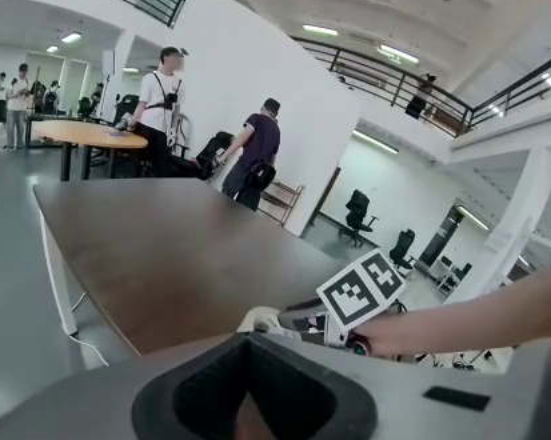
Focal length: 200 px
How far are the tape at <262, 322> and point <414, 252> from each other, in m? 6.027m
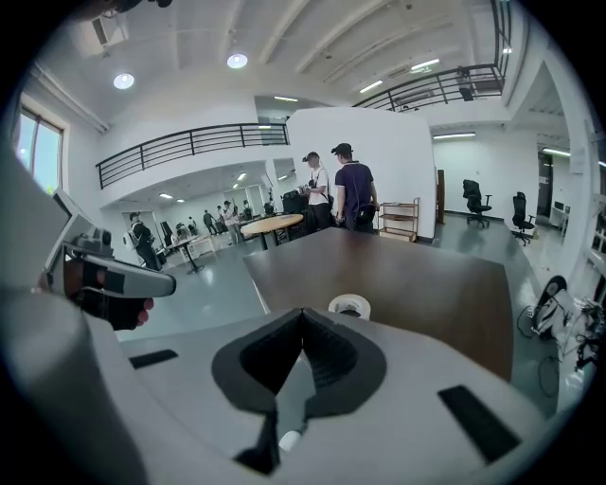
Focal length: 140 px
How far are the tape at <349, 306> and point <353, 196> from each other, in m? 1.419m
